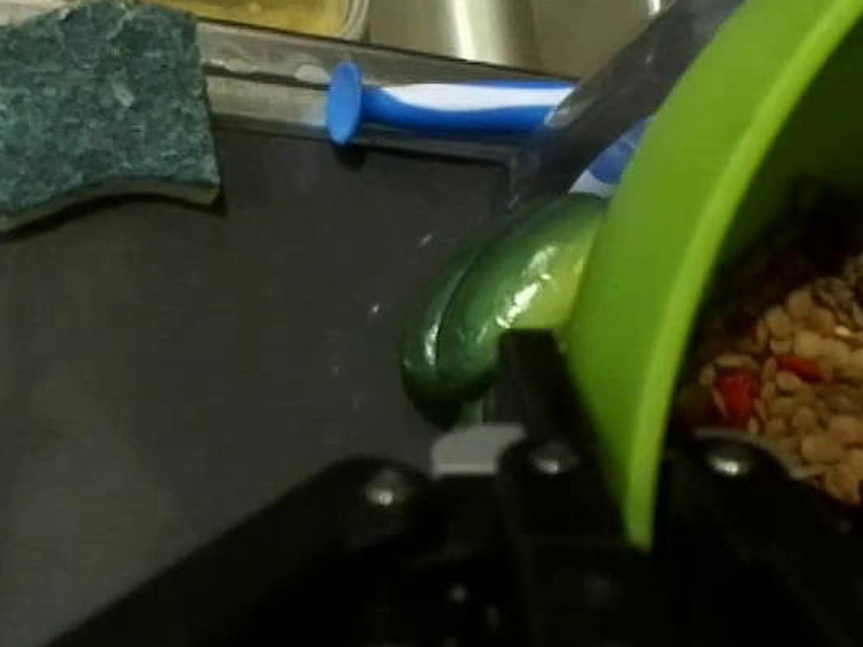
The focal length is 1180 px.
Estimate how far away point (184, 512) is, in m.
0.36
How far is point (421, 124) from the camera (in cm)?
42.9
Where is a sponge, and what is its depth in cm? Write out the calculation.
Position in the image: (37, 115)
Edges: (38, 18), (42, 216)
Apparent span = √((42 − 38)² + (216 − 18)²) = 198 px
True span ≈ 6.7 cm
Distance from the camera = focal length × true span ÷ apparent span = 1180 × 6.7 ÷ 198 = 39.9 cm
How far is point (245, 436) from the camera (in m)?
0.38
